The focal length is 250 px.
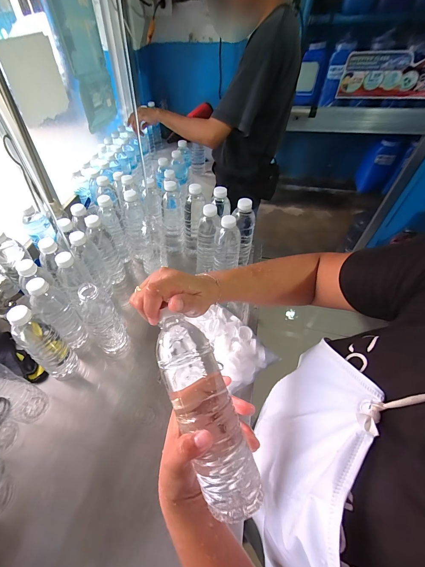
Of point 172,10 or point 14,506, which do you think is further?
point 172,10

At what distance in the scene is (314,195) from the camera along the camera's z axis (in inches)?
99.13

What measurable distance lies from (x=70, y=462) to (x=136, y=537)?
0.528 feet

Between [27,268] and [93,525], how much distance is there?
442mm

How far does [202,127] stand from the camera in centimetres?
82.5

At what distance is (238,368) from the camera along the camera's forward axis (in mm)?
481

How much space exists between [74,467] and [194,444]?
13.64 inches

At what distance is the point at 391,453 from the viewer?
0.193 meters

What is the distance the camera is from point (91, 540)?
35.8 cm

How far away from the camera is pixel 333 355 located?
288 mm

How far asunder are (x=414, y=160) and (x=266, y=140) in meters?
0.887

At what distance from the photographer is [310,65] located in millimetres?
1147

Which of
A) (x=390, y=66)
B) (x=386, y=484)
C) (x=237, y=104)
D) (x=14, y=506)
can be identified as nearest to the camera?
(x=386, y=484)

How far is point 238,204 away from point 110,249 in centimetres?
32.0

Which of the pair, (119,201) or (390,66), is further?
(390,66)

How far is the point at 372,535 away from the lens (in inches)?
7.01

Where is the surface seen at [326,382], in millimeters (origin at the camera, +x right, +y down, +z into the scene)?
(116, 106, 281)

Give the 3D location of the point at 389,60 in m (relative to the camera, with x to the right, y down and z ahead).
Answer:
(0.680, -0.878, 1.115)

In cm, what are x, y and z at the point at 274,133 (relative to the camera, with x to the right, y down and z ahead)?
(20.6, -54.0, 96.2)

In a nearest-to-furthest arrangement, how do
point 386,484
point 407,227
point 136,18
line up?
point 386,484 → point 136,18 → point 407,227

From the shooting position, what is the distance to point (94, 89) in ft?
2.744

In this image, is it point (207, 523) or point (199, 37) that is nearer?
point (207, 523)

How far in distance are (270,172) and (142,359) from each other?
0.897m
